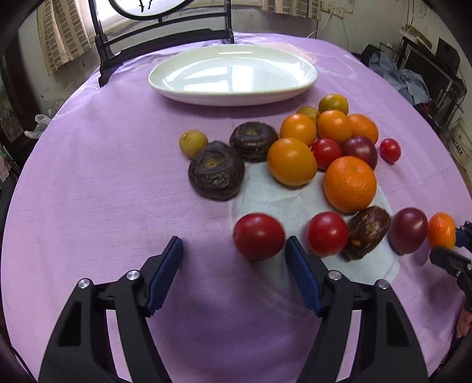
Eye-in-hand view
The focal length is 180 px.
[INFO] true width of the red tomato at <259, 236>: 3.0 cm
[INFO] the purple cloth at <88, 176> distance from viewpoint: 15.3 cm
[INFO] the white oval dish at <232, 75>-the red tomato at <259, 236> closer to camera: the red tomato
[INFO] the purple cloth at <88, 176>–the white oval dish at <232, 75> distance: 24.9 cm
